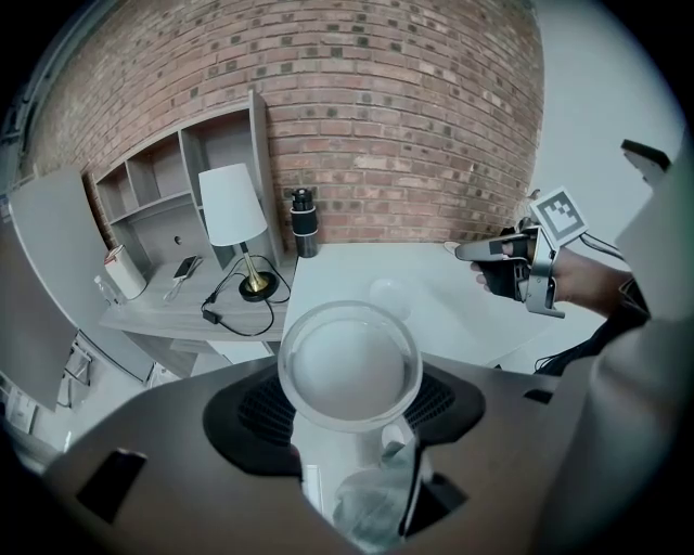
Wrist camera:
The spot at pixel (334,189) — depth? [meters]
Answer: 0.590
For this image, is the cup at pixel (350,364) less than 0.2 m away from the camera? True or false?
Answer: True
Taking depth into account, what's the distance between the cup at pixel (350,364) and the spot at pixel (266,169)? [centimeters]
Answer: 60.5
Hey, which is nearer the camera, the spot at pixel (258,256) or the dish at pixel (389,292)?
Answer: dish at pixel (389,292)
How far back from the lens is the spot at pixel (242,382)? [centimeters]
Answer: 6.3
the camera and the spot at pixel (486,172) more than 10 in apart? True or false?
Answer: True
